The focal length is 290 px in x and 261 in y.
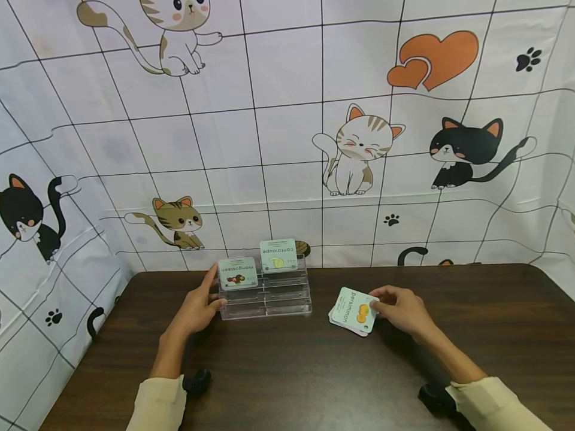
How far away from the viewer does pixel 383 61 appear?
48.0cm

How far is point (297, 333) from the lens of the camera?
0.59 metres

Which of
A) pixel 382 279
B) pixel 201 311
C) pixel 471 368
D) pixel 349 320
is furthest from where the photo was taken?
pixel 382 279

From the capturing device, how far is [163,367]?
17.90 inches

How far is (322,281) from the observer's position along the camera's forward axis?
72.1 centimetres

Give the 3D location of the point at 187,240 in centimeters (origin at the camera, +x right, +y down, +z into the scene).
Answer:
(-25.1, 7.0, 69.8)

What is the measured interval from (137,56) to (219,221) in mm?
380

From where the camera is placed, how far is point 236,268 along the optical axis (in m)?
0.63

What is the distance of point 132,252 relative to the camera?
2.370 ft

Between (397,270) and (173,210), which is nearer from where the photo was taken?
(173,210)

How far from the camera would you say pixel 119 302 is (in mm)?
674

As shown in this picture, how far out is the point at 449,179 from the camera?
602mm

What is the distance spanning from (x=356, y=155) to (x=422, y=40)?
0.21 m

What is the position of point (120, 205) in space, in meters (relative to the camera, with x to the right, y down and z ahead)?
(-0.390, -0.025, 0.638)

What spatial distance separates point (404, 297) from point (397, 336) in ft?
0.29

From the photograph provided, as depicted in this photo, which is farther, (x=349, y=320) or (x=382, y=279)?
(x=382, y=279)

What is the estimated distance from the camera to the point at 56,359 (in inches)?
19.68

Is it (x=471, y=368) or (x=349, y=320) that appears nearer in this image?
(x=471, y=368)

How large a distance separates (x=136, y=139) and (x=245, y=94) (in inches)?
9.44

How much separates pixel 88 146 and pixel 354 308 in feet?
2.18

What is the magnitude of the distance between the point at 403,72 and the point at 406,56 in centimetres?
2.8

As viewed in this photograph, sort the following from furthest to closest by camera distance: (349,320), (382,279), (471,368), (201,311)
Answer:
(382,279) > (349,320) > (201,311) > (471,368)

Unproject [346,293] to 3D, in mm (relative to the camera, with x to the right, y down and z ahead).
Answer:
(126, 186, 627)
